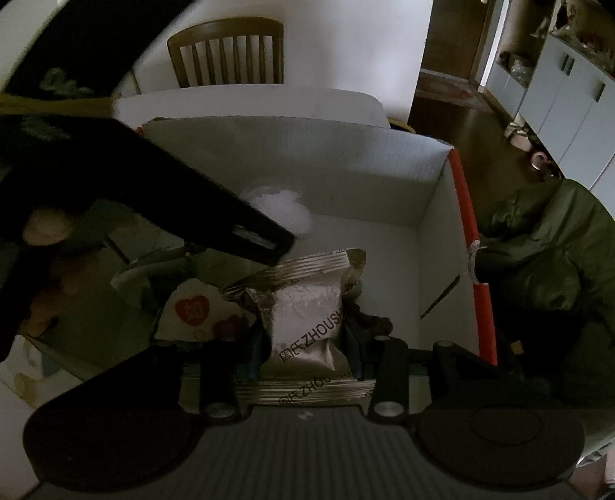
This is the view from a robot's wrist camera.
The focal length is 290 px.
Input: what depth is the silver snack packet located at (x=304, y=320) at
Round it. Answer in a sentence.
Output: The scene depth at the silver snack packet located at (x=304, y=320) is 11 centimetres.
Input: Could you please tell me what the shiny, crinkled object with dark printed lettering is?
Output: It is a sealed foil-like packet with crimped ends.
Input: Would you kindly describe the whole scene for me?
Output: A dark gripper is reaching into an open box with several items inside, while part of a hand and a dark, blurry object show at the upper left. The box is in a room with a light table and a wooden chair behind it. Pale cabinets and a dark green padded item are on the right.
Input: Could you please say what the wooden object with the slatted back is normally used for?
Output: It is normally used for sitting on.
